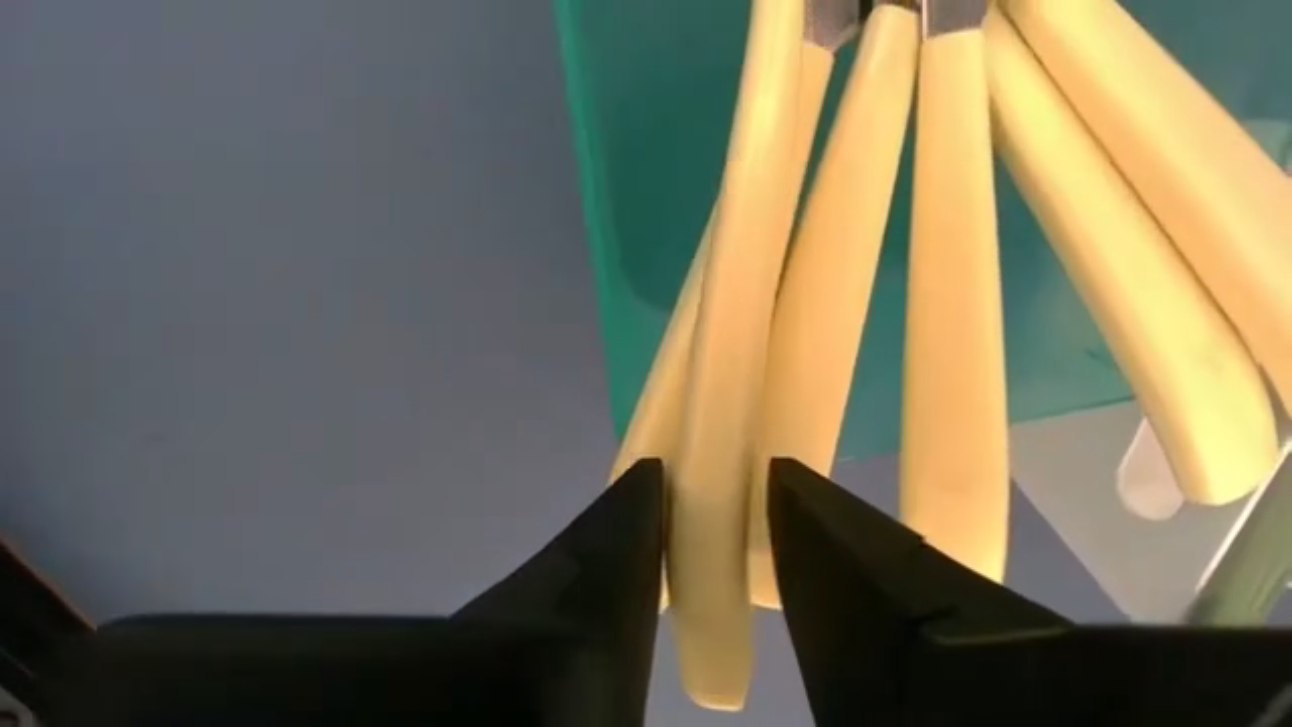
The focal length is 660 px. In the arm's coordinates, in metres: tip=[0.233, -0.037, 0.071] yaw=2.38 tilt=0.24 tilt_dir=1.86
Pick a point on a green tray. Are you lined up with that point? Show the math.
Green tray: pixel (653, 51)
Spot straight below the gripper: (712, 484)
Gap right in the image: about 0.008 m (measured in the arm's xy plane; from this camera angle, the point appears left of the landing spot)
Gap up in the image: about 0.064 m
Image right, in the arm's axes = (cos(yaw), sin(yaw)) = (cos(2.38), sin(2.38)) = (-0.724, 0.690)
Image up, in the arm's axes = (-sin(yaw), cos(yaw)) = (-0.690, -0.724)
Move = gap right * image right + gap up * image up = 0.008 * (-0.724, 0.690) + 0.064 * (-0.690, -0.724) = (-0.050, -0.041) m
New position = tip + move = (0.233, -0.037) + (-0.050, -0.041) = (0.183, -0.078) m
Length of the move = sqrt((-0.050)^2 + (-0.041)^2) = 0.065 m
Lined up (within 0.02 m)? 0.065 >= 0.02, so no
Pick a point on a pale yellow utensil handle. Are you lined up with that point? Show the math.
Pale yellow utensil handle: pixel (953, 366)
Spot straight below the gripper: (712, 484)
Gap right in the image: about 0.049 m
Gap up in the image: about 0.012 m
Image right, in the arm's axes = (cos(yaw), sin(yaw)) = (cos(2.38), sin(2.38)) = (-0.724, 0.690)
Image up, in the arm's axes = (-sin(yaw), cos(yaw)) = (-0.690, -0.724)
Move = gap right * image right + gap up * image up = 0.049 * (-0.724, 0.690) + 0.012 * (-0.690, -0.724) = (-0.044, 0.025) m
New position = tip + move = (0.233, -0.037) + (-0.044, 0.025) = (0.189, -0.012) m
Length of the move = sqrt((-0.044)^2 + 0.025^2) = 0.051 m
Lined up (within 0.02 m)? 0.051 >= 0.02, so no
